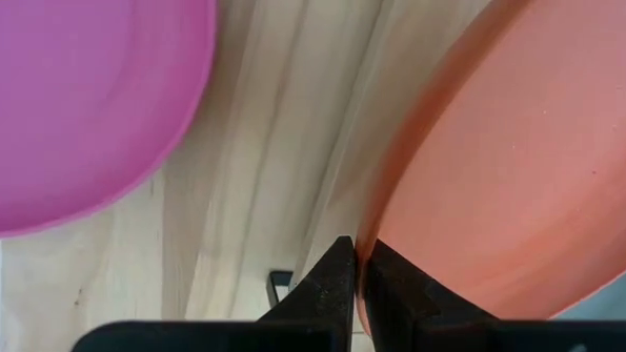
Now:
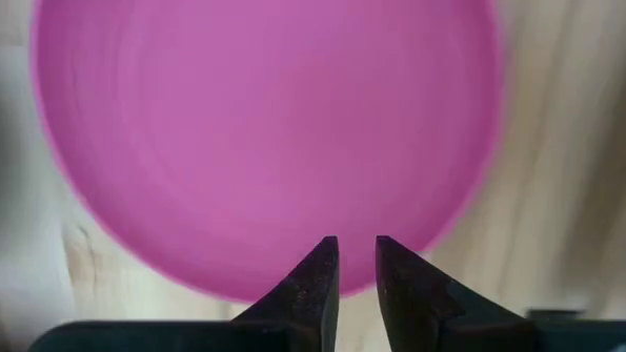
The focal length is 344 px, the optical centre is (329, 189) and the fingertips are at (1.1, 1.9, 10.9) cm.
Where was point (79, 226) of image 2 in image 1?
out of view
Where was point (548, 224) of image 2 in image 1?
[286, 187]
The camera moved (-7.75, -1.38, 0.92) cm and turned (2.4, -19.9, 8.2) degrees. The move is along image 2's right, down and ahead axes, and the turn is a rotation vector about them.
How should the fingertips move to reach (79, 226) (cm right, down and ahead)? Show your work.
Match in image 1: out of view, so can't triangulate
Depth by eye ~ 17.9 cm
Right of the camera ~ -13.2 cm
Down from the camera ~ 1.9 cm
Offset = (right, down, depth) - fingertips = (-13.2, 1.9, 17.9) - (1.1, 1.9, 10.9) = (-14.3, 0.0, 7.0) cm
Between the fingers? no
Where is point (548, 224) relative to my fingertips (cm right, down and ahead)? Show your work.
Match in image 1: (286, 187)
Lens distortion: small
With the camera's turn undone = (286, 187) rotated by (-2.4, 19.9, -8.2) degrees = (408, 199)
Disparity in x = 408 - 548 = -140 px
Pixels from centre = 408 - 329 = 79 px
Depth = (focal length * move right - pixels from centre * move ahead) / disparity = (344 * (-7.75) - 79 * 0.92) / (-140) = (-2666 - 72.68) / (-140) = -2738.68 / (-140) = 19.6 cm
Right of the camera = (x - centre x) * depth / focal length = (548 - 329) * 19.6 / 344 = 12.5 cm
Down from the camera = (y - centre y) * depth / focal length = (224 - 189) * 19.6 / 344 = 2.0 cm
Offset = (right, down, depth) - fingertips = (12.5, 2.0, 19.6) - (1.1, 1.9, 10.9) = (11.4, 0.1, 8.7) cm
Between the fingers? no
